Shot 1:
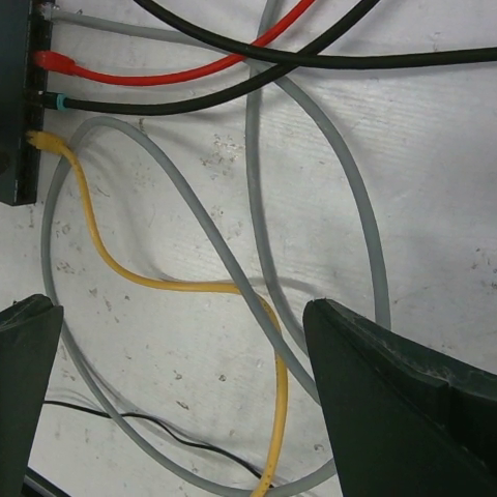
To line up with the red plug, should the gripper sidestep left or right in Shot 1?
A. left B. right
A.

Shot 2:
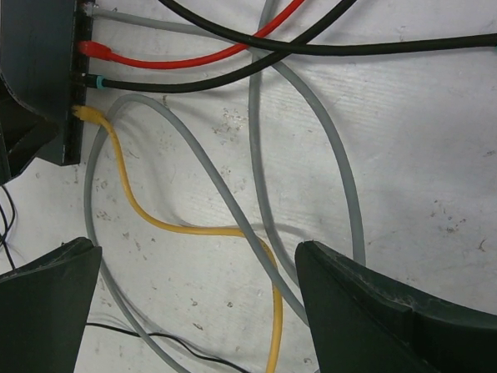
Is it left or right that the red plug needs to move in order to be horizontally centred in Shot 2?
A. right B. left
A.

